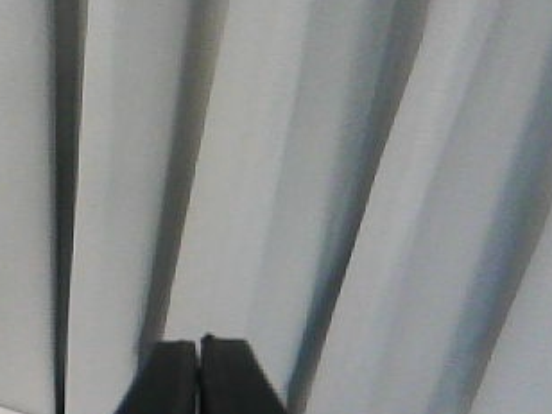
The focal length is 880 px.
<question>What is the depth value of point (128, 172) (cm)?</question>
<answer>About 64.2 cm</answer>
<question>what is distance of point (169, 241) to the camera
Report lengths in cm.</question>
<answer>About 69.8 cm</answer>
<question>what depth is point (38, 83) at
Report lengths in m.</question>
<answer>About 0.637 m</answer>
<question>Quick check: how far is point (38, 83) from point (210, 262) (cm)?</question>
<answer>About 18.4 cm</answer>
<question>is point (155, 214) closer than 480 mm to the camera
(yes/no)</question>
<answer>No</answer>
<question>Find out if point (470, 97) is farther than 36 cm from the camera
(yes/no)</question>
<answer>Yes</answer>
